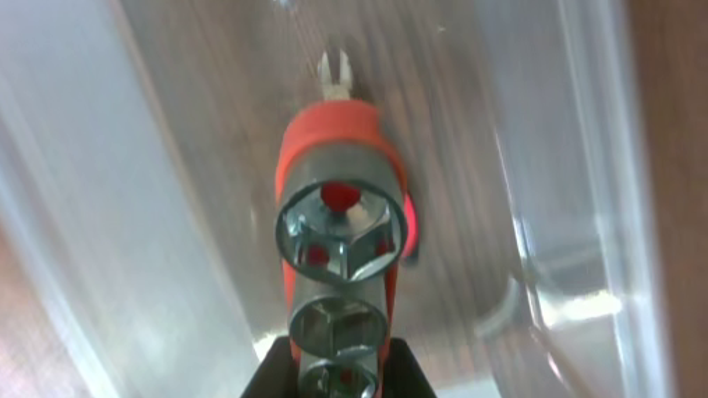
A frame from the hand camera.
### Can you estimate how far the point at (237, 292) is from the point at (431, 376)?
a) 0.12 m
b) 0.26 m
a

### What's the camera's distance to the point at (237, 292)?
a) 0.26 m
b) 0.12 m
a

### Does the point at (606, 117) lie farther from the camera than the point at (604, 361)?
a) Yes
b) No
b

### From this vantage point, how far off is the point at (105, 380)?
a) 0.49 m
b) 0.15 m
c) 0.09 m
d) 0.28 m
d

### Range to the point at (665, 383)?
a) 0.16 m
b) 0.27 m
c) 0.09 m
b

### From where this photo was taken, how far away is the point at (431, 376)?
a) 0.27 m
b) 0.39 m
a

